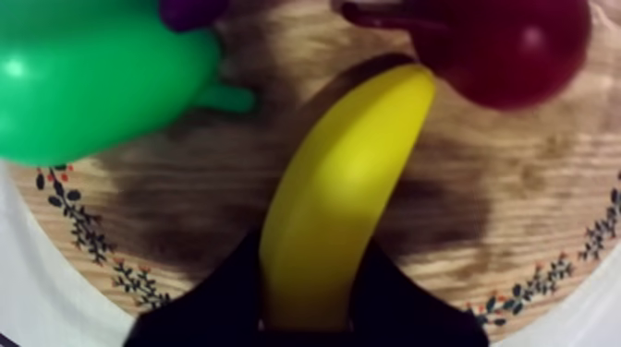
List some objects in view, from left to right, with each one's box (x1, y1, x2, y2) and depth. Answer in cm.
green plastic toy fruit: [0, 0, 254, 165], 6.2 cm
wood grain plate: [11, 0, 621, 341], 12.9 cm
dark red toy fruit: [342, 0, 591, 109], 7.0 cm

